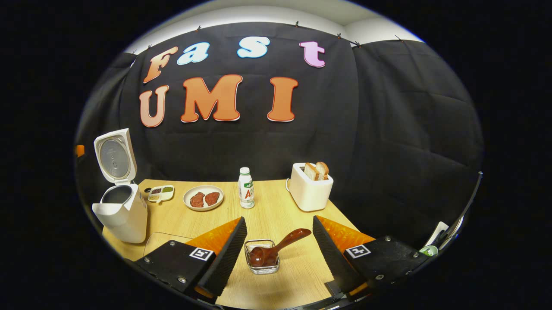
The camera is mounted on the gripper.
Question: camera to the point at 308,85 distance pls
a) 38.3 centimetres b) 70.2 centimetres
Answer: b

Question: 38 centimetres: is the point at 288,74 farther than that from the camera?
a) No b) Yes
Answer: b

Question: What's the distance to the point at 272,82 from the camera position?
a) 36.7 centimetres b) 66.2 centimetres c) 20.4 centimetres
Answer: b

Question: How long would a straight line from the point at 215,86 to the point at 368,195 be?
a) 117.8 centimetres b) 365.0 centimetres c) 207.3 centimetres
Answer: a

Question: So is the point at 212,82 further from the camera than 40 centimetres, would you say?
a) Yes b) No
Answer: a

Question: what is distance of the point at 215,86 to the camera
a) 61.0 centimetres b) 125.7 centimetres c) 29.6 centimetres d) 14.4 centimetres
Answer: a

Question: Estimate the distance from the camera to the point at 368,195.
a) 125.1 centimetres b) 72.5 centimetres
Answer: b

